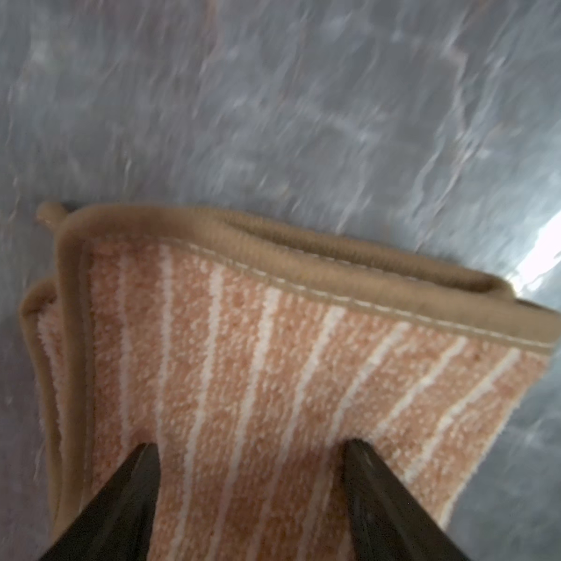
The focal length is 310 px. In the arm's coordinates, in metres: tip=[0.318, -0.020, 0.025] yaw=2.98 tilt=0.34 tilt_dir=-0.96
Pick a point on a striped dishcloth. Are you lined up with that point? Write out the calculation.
Striped dishcloth: at (291, 388)
Where the gripper would land: (254, 449)
Error right in the picture ≈ 0.011 m
Error up in the picture ≈ 0.021 m
Picture right, in the arm's axes = (cos(yaw), sin(yaw)) = (cos(2.98), sin(2.98)) = (-0.987, 0.161)
Picture up, in the arm's axes = (-sin(yaw), cos(yaw)) = (-0.161, -0.987)
Move = error right × picture right + error up × picture up = 0.011 × (-0.987, 0.161) + 0.021 × (-0.161, -0.987) = (-0.014, -0.019) m
New position = tip + move = (0.318, -0.020) + (-0.014, -0.019) = (0.304, -0.039) m
Distance to move = √((-0.014)² + (-0.019)²) = 0.024 m
Lined up (within 0.02 m)? 0.024 ≥ 0.02, so no
